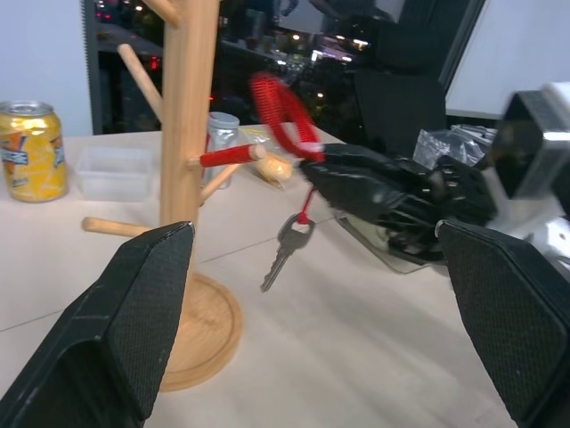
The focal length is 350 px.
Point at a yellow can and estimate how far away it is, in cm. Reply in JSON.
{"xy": [30, 150], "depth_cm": 42.5}
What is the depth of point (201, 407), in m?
0.277
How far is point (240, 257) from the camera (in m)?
0.445
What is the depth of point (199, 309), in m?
0.348
